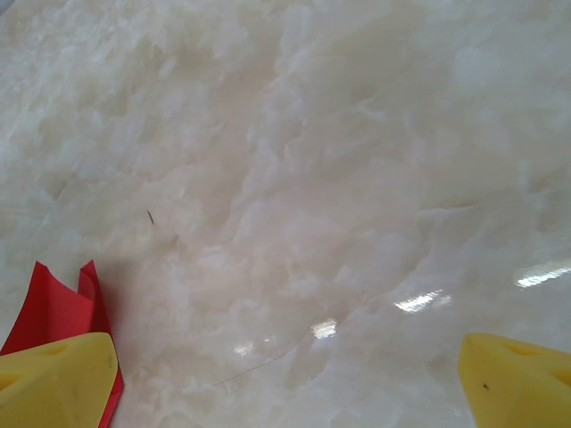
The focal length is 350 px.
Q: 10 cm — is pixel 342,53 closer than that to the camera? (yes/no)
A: No
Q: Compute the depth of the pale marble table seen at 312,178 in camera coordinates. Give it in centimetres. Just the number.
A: 18.6
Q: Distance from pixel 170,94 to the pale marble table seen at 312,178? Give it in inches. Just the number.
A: 5.0
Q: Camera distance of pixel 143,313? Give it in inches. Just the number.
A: 8.8
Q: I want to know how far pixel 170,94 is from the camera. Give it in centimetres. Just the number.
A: 24.0
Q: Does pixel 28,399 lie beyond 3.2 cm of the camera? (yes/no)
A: Yes
